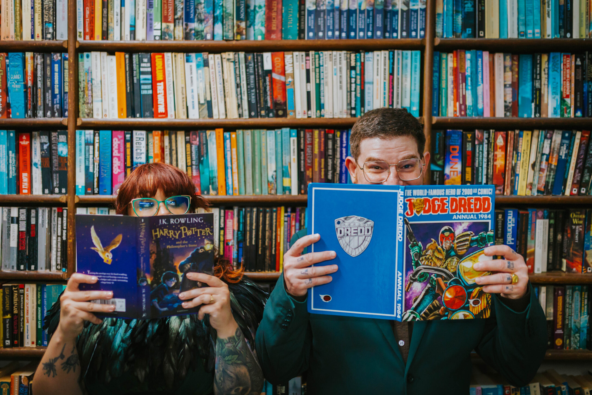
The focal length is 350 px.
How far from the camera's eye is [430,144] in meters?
1.64

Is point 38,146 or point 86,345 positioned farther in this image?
point 38,146

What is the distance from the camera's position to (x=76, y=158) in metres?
1.69

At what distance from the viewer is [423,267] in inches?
30.9

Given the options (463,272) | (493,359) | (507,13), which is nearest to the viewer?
(463,272)

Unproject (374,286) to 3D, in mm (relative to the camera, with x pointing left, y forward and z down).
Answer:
(-182, 797, 205)

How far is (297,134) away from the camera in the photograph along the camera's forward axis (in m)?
1.70

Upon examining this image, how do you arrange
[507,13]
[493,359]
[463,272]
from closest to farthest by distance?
[463,272] < [493,359] < [507,13]

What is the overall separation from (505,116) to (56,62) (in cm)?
217

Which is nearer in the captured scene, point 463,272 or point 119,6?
point 463,272

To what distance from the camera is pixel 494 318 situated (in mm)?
976

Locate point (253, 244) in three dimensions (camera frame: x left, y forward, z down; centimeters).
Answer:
(21, 171, 23)

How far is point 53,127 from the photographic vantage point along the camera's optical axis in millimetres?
1766

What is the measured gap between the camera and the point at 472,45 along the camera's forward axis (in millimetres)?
1650

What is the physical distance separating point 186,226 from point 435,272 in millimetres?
612

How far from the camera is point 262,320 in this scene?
94 cm

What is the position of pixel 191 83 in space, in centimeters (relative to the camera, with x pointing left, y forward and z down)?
(51, 168, -55)

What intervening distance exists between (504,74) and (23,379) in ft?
8.91

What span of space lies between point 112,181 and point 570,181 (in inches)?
86.8

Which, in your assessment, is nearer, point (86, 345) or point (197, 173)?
point (86, 345)

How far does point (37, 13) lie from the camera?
1662 mm

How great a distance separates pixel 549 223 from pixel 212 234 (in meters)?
1.61

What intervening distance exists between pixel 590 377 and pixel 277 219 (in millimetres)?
1798
